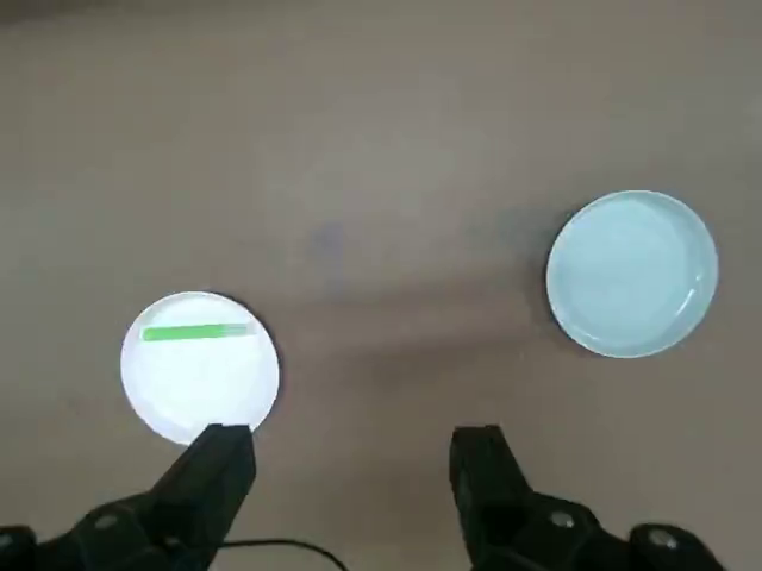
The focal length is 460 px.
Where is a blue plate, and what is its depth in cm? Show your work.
Location: (632, 289)
Opposite edges: (545, 274), (718, 274)
Span in pixels = 718 - 545 = 173 px
Physical span ≈ 18.7 cm
Distance from the camera = focal length · physical span / span in pixels = 460 · 18.7 / 173 = 49.7 cm
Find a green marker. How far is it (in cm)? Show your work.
Location: (195, 333)
Opposite edges: (142, 335), (250, 329)
Span in pixels = √((250 - 142)² + (335 - 329)²) = 108 px
Physical span ≈ 12.8 cm
Distance from the camera = focal length · physical span / span in pixels = 460 · 12.8 / 108 = 54.5 cm
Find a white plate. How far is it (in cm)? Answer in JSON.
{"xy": [200, 386], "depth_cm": 53.7}
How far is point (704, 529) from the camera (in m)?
0.545
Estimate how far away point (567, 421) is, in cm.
53.5
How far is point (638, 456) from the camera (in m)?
0.537
